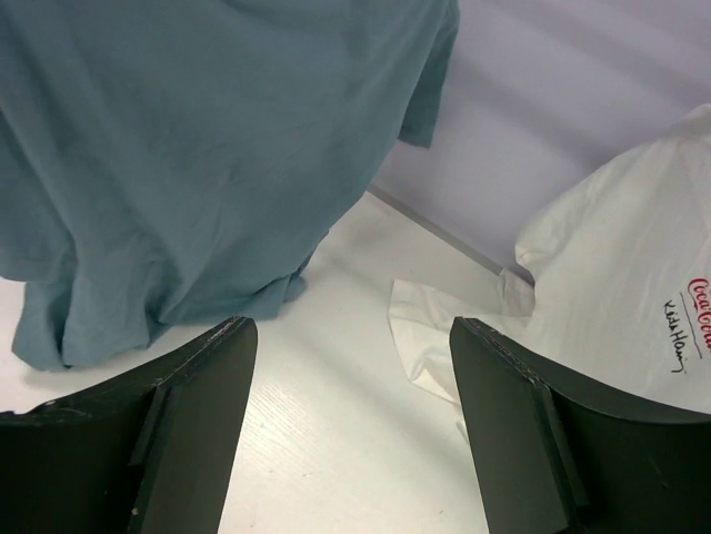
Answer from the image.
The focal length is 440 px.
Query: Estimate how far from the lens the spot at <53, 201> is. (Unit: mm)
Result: 337 millimetres.
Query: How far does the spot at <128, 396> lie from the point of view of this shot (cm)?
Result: About 7.8 centimetres from the camera.
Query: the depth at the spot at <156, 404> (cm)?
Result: The spot at <156, 404> sits about 7.9 centimetres away.
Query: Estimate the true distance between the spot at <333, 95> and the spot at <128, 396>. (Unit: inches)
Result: Straight line: 15.5 inches.
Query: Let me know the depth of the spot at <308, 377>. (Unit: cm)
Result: 53.6 centimetres, roughly.
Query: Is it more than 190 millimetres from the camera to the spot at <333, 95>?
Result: yes
